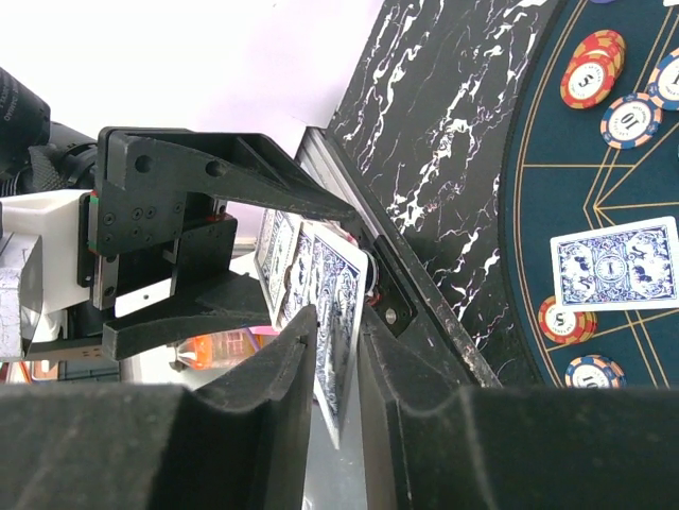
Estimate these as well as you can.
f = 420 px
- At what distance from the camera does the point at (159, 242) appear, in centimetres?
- The point at (159, 242) lies at roughly 21.8 centimeters from the camera.
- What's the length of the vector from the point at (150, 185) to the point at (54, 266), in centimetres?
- Measured in 3D, the distance from the point at (150, 185) to the point at (54, 266) is 5.8 centimeters.
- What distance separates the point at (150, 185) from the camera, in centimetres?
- The range from the camera to the point at (150, 185) is 18.8 centimeters.
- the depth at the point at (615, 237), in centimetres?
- Along the camera's viewing axis, the point at (615, 237) is 31.5 centimeters out.
